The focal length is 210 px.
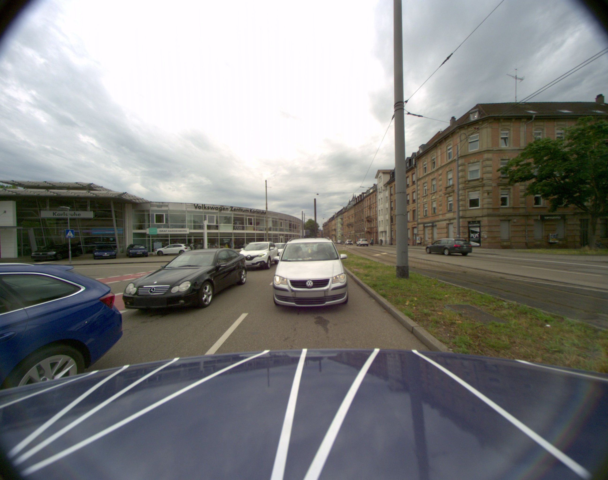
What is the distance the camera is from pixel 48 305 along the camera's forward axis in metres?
2.18

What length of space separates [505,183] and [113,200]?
153ft

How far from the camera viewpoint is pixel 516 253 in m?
19.6

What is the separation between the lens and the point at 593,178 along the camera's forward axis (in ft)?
55.1

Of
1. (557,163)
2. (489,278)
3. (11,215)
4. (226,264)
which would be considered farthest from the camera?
(11,215)

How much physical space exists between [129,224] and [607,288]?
130 feet

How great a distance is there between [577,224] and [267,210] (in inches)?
1622

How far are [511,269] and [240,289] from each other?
1318 cm

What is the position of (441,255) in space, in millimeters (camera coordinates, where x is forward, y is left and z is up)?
(19661, -12517, -1213)

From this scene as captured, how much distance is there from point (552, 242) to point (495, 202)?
8081 mm

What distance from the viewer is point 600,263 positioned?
12.4 metres

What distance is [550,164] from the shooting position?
677 inches

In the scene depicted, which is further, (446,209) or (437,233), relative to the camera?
(437,233)

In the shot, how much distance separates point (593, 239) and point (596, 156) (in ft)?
42.7

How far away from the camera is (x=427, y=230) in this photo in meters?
35.2

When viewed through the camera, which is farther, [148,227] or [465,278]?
[148,227]

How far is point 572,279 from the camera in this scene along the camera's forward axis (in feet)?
26.7

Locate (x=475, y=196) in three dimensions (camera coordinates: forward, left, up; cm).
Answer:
(2606, -2080, 566)

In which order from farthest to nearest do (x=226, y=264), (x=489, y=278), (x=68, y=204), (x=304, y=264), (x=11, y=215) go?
(x=68, y=204) > (x=11, y=215) > (x=489, y=278) > (x=226, y=264) > (x=304, y=264)

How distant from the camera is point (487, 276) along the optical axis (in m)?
9.03

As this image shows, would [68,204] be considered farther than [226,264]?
Yes

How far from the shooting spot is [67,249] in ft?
76.3

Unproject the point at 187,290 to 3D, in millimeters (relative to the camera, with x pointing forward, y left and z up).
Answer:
(4586, 2535, -1029)
